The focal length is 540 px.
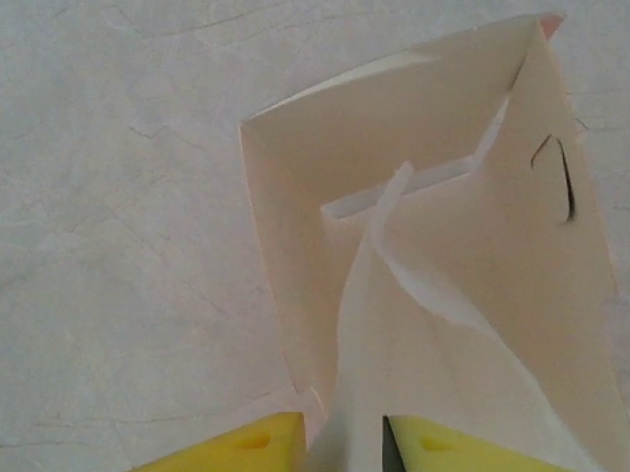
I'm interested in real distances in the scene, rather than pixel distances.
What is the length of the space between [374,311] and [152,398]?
0.086 metres

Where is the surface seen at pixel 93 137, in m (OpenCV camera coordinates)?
(-0.084, -0.038, 0.209)

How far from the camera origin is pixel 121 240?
20.3cm

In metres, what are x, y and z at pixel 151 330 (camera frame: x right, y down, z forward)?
(-0.059, 0.034, 0.197)

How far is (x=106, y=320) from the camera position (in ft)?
0.657

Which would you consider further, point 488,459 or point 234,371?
point 234,371

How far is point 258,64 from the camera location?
20.2cm

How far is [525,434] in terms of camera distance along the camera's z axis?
0.175 meters

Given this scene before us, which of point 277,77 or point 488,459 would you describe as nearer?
point 488,459

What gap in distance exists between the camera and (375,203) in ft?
0.619

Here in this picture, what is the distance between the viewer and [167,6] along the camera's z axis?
8.28 inches

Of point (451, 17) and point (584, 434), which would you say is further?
point (451, 17)

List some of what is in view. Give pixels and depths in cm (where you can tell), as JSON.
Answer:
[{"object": "thin white filter", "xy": [347, 361]}, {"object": "cream holder", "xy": [481, 252], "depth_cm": 18.1}]

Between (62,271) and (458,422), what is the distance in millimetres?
153

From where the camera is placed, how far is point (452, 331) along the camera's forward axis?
0.182 meters

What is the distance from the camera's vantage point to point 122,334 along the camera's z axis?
0.199 m
